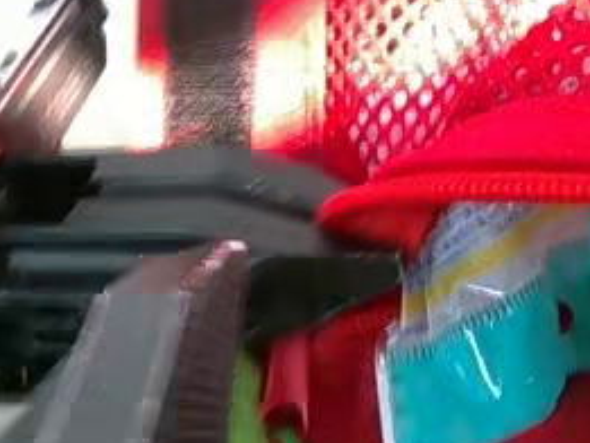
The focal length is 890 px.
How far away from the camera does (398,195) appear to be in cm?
13.0

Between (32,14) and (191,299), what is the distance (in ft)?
0.42

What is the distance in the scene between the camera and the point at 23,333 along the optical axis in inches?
6.25

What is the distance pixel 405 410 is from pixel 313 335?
24mm

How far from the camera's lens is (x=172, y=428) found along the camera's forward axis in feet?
0.23

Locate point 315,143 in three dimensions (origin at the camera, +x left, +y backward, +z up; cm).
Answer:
(-0.4, -16.9, 1.5)

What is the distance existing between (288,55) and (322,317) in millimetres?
59

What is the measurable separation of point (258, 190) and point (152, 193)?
0.02m

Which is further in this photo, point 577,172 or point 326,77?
point 326,77

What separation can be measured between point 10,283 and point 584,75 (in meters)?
0.10

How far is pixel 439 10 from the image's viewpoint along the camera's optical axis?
158 millimetres

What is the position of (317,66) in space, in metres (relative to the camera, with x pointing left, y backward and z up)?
(-0.005, -0.172, 0.030)

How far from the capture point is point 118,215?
15.4 cm

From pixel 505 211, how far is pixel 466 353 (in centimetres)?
2.1

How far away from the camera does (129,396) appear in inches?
2.73

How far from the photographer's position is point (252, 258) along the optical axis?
14.0 centimetres

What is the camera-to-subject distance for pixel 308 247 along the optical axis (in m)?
0.14

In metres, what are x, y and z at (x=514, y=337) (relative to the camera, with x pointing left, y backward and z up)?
(-0.029, -0.117, -0.016)

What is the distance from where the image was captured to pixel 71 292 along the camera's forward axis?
0.15 m
